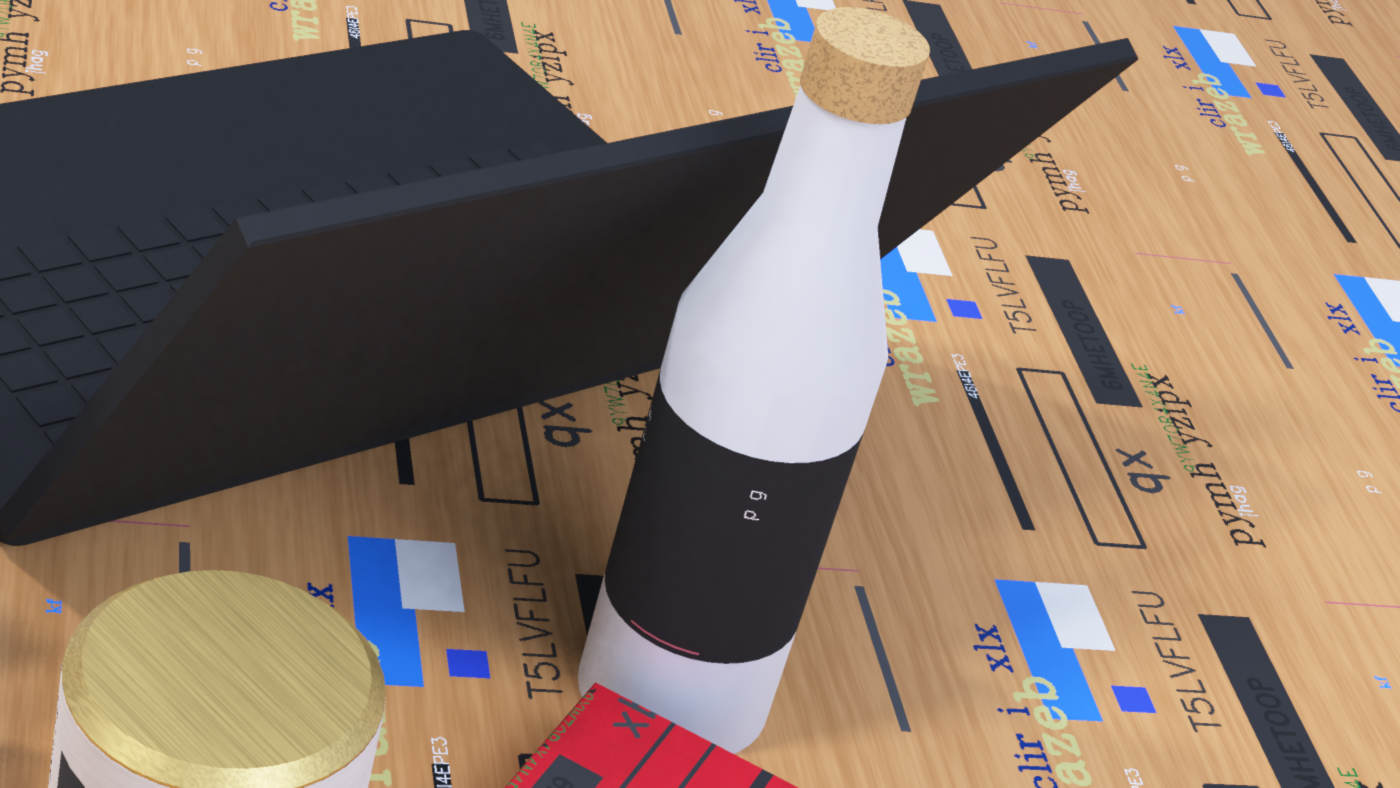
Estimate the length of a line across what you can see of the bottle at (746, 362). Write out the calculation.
Physical size ≈ 5.9 cm
Edges: (669, 337), (872, 404)
Apparent size = √((872 - 669)² + (404 - 337)²) = 214 px
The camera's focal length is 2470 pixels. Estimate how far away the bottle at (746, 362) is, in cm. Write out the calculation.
Distance from the camera = focal length · physical size / apparent size = 2470 · 5.9 / 214 = 68.1 cm
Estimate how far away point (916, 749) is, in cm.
76.6
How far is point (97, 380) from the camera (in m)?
0.799
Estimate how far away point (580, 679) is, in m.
0.753
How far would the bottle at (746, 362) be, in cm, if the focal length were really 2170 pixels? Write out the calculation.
Distance from the camera = focal length · physical size / apparent size = 2170 · 5.9 / 214 = 59.8 cm
